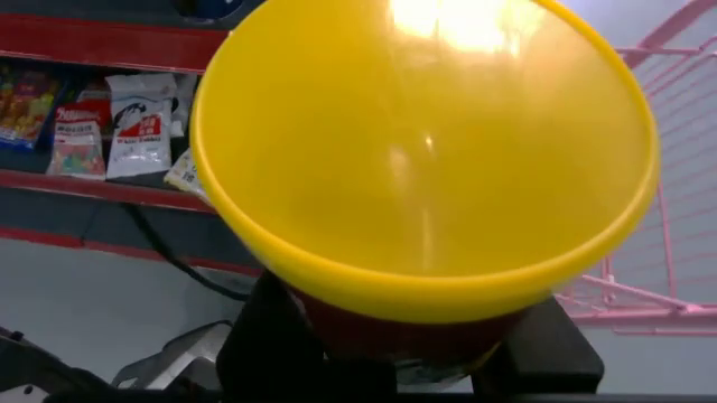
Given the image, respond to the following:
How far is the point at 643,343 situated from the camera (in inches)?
41.58

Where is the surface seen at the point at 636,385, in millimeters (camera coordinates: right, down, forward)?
(782, 511, 1014)

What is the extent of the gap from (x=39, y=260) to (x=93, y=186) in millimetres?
699

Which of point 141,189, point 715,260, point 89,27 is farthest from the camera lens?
point 715,260

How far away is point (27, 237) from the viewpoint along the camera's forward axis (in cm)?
118.6

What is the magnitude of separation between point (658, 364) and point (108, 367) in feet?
5.214

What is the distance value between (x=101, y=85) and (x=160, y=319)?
691 mm

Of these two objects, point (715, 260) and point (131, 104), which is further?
point (715, 260)

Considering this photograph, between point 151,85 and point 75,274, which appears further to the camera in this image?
point 75,274

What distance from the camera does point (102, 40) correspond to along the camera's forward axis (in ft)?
1.113

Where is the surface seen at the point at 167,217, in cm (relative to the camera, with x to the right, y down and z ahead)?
(-58.6, 4.9, 114.1)

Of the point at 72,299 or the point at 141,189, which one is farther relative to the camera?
the point at 72,299

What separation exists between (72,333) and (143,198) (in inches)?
27.66

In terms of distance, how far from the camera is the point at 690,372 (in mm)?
1017

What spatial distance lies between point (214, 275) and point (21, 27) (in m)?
0.896

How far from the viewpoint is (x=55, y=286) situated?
3.838 feet

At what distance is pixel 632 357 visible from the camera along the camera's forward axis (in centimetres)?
103.5

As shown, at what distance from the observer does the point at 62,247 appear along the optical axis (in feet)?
3.952

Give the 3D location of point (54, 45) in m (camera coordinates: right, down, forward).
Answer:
(-0.289, -0.151, 0.352)

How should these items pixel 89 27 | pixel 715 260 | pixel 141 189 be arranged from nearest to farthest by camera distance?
pixel 89 27
pixel 141 189
pixel 715 260

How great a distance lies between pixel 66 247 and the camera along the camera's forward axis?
1.200 meters

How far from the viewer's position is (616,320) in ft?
1.490

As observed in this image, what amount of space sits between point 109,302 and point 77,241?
0.708 feet
